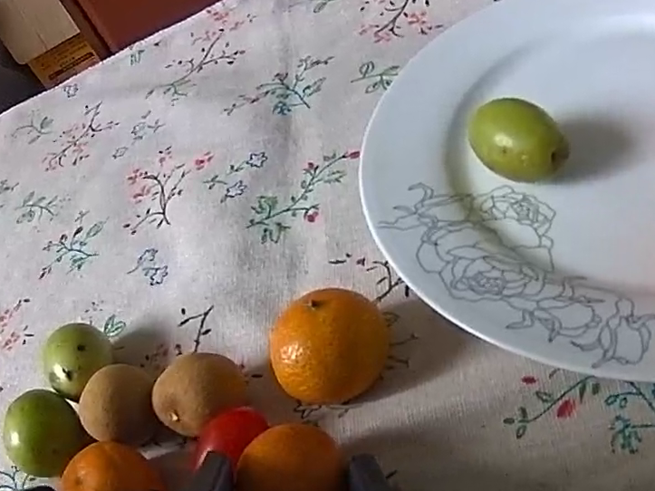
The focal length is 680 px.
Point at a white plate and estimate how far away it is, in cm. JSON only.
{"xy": [573, 271], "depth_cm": 18.5}
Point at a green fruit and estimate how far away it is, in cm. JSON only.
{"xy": [513, 136], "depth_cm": 19.8}
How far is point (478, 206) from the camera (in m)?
0.215
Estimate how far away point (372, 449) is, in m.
0.182
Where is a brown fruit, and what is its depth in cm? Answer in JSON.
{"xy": [196, 386], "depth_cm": 19.6}
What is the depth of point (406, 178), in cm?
22.7
